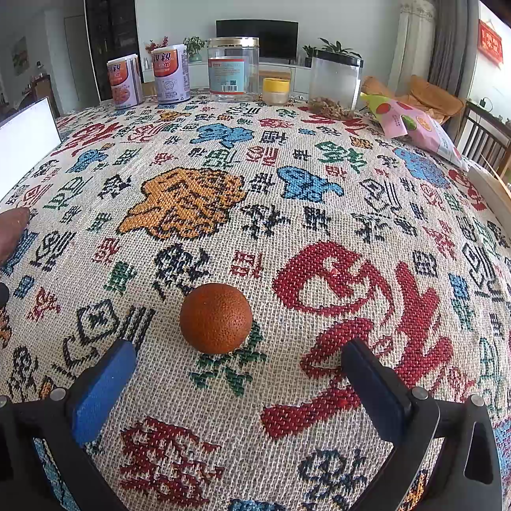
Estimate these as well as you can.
In standard image coordinates, is the x value of the patterned cloth at column 344, row 232 less than half the image width?
No.

Which half of the frame is the better place to drop a tool that must not touch the part of the patterned cloth at column 344, row 232, right or left?
Left.

